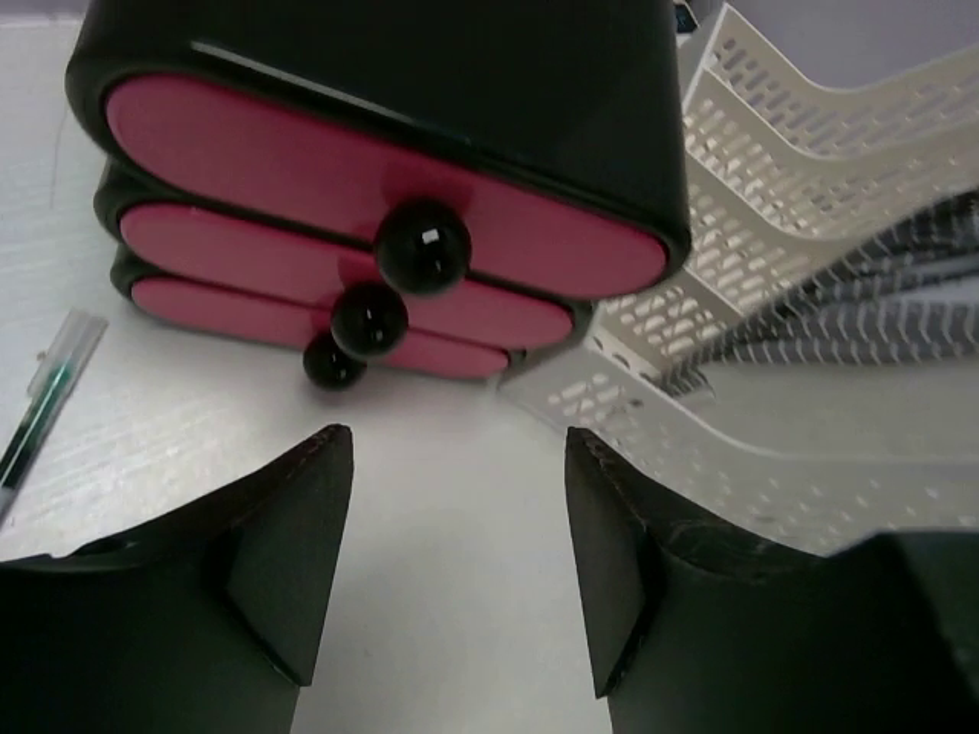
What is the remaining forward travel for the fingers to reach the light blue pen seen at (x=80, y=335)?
The light blue pen seen at (x=80, y=335) is 10.1 cm ahead.

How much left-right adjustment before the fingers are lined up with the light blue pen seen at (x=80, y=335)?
Best guess: 17.6 cm left.

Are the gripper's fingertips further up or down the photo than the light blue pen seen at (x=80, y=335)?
In the photo, the gripper's fingertips appear further down.

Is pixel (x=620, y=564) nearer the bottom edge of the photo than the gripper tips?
Yes.

